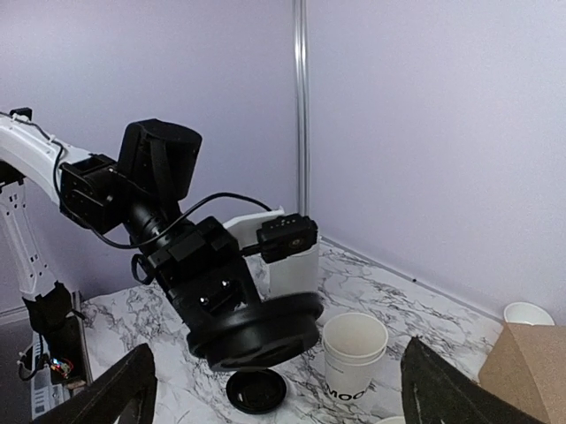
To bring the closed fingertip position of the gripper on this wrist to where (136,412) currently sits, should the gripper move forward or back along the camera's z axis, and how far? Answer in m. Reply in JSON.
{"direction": "back", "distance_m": 0.017}

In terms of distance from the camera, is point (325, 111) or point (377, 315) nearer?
point (377, 315)

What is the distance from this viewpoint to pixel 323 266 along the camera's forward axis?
30.87 inches

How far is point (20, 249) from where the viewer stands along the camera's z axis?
36.8cm

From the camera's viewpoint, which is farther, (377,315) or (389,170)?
(389,170)

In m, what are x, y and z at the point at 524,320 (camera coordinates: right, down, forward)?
(0.502, 0.223, 0.443)

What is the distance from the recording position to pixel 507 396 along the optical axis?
283 mm

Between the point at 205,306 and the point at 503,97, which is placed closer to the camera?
the point at 205,306

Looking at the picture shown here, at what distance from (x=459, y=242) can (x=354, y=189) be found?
337mm

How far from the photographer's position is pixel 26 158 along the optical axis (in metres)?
0.289

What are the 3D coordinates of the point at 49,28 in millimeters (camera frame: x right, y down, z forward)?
(-499, -400, 462)

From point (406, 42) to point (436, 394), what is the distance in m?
0.741

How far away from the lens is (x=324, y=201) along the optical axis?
954 mm

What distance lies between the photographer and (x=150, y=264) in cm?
20.2

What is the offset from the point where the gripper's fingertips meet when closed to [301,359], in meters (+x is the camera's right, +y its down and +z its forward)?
(0.043, 0.207, 0.387)

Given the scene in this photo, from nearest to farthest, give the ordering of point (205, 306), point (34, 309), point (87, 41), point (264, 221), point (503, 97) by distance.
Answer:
1. point (205, 306)
2. point (264, 221)
3. point (34, 309)
4. point (503, 97)
5. point (87, 41)

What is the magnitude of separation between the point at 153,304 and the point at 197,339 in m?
0.552

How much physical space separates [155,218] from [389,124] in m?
0.627

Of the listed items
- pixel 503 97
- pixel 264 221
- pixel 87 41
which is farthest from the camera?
pixel 87 41

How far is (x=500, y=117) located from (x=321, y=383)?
0.589 meters

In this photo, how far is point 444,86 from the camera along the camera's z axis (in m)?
0.556

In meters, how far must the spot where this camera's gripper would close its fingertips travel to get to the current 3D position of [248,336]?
0.055

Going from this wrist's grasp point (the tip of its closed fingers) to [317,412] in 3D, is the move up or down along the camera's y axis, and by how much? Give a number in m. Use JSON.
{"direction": "down", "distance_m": 0.244}

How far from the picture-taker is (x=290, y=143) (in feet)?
3.118

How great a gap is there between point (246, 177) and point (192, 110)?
25.5 cm

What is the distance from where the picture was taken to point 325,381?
40.0 cm

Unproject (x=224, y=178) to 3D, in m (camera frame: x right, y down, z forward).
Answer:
(-0.143, -0.086, 0.840)
